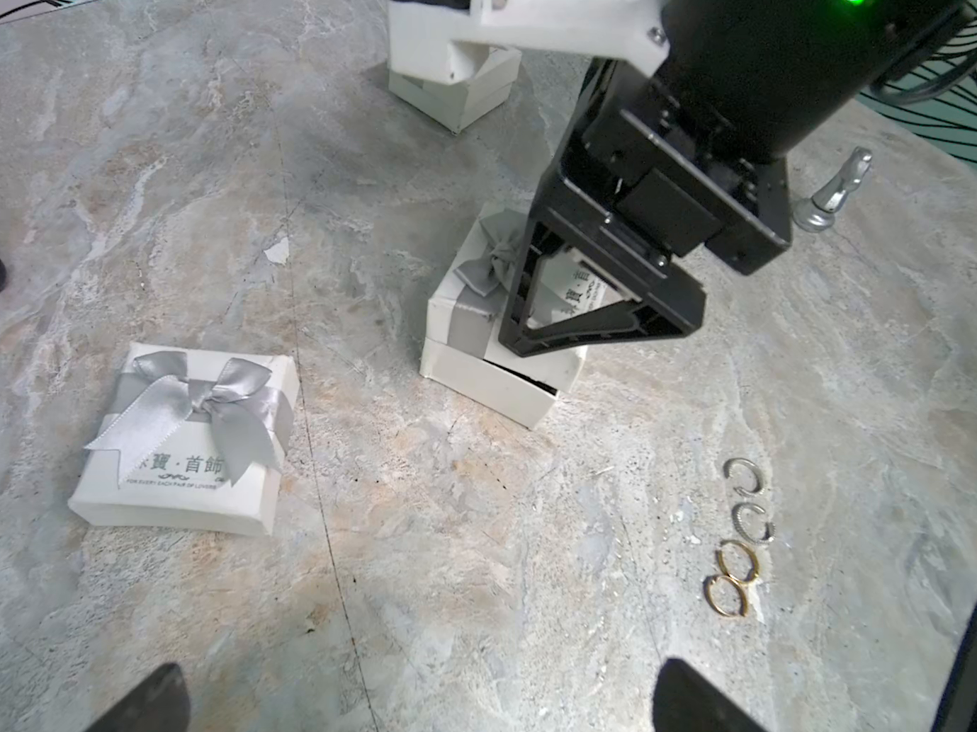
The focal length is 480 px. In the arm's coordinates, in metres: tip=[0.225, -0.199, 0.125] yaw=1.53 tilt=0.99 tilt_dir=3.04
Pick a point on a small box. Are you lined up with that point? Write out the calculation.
Small box: at (455, 105)
Where the gripper would land, going straight down: (394, 685)
Offset right in the image ≈ 0.036 m
Offset up in the image ≈ 0.356 m
Image right, in the arm's axes = (cos(yaw), sin(yaw)) = (cos(1.53), sin(1.53)) = (0.041, 0.999)
Image up, in the arm's axes = (-sin(yaw), cos(yaw)) = (-0.999, 0.041)
Move = offset right · image right + offset up · image up = 0.036 · (0.041, 0.999) + 0.356 · (-0.999, 0.041) = (-0.354, 0.051) m
Target = tip + move = (0.225, -0.199) + (-0.354, 0.051) = (-0.129, -0.148) m
Distance to move = √((-0.354)² + 0.051²) = 0.358 m
Lined up (within 0.02 m)? 0.358 ≥ 0.02, so no
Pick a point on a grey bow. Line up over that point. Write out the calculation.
Grey bow: at (243, 405)
Where the gripper would land, going straight down: (394, 685)
Offset right in the image ≈ -0.070 m
Offset up in the image ≈ 0.098 m
Image right, in the arm's axes = (cos(yaw), sin(yaw)) = (cos(1.53), sin(1.53)) = (0.041, 0.999)
Image up, in the arm's axes = (-sin(yaw), cos(yaw)) = (-0.999, 0.041)
Move = offset right · image right + offset up · image up = -0.070 · (0.041, 0.999) + 0.098 · (-0.999, 0.041) = (-0.101, -0.066) m
Target = tip + move = (0.225, -0.199) + (-0.101, -0.066) = (0.124, -0.265) m
Distance to move = √((-0.101)² + (-0.066)²) = 0.121 m
Lined up already (within 0.02 m)? 0.121 ≥ 0.02, so no
